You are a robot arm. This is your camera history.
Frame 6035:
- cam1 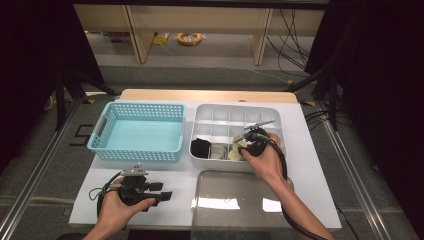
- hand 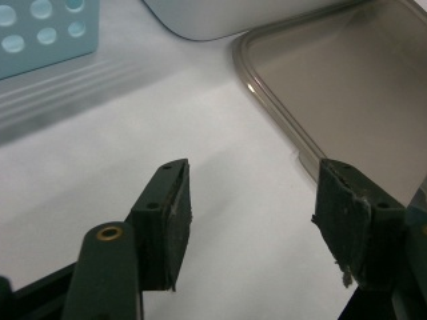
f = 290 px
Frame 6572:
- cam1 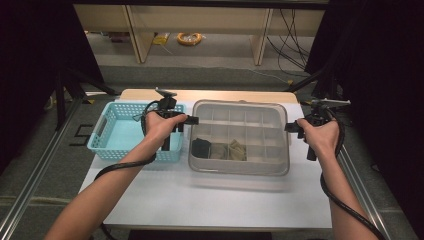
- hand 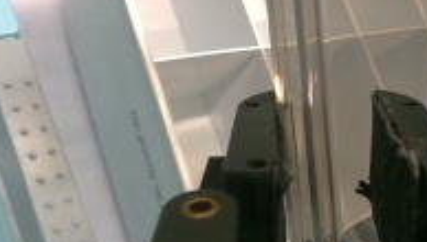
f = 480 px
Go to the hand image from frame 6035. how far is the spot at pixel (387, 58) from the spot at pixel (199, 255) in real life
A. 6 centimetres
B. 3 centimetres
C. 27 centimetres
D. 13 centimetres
C.
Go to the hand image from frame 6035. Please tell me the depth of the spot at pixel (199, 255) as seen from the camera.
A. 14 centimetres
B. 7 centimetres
A.
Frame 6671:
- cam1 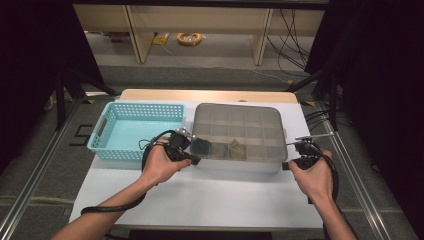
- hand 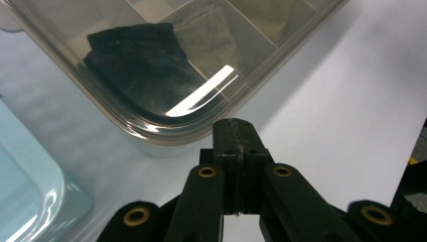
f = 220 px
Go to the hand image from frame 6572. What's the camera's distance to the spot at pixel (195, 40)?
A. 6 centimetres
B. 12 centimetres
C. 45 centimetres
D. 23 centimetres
D.
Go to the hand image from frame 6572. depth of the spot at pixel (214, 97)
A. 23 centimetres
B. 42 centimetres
A.
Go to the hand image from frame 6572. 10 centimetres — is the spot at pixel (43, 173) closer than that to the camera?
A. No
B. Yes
A.
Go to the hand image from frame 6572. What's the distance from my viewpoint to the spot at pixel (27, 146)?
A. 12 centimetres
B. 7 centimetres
A.
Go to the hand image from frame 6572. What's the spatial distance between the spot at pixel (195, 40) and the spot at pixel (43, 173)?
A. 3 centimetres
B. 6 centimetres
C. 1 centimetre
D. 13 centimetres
D.
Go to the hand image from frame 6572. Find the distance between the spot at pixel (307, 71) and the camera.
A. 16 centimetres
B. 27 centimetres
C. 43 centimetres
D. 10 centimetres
D.
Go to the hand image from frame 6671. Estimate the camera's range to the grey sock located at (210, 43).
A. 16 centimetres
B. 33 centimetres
A.
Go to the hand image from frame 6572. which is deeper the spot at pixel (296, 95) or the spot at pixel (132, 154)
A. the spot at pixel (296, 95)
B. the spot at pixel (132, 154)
B.
